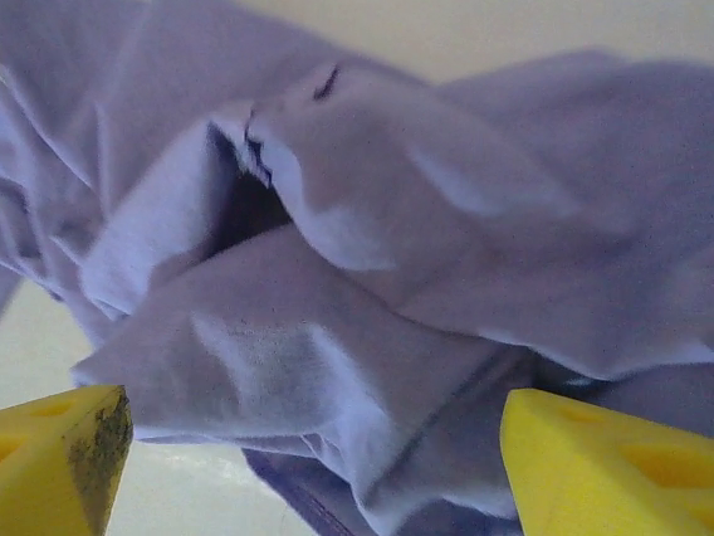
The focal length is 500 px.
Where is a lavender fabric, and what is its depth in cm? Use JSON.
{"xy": [265, 264], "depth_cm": 12.8}
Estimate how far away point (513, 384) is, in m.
0.122
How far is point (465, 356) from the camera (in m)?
0.117
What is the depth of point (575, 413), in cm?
8.0
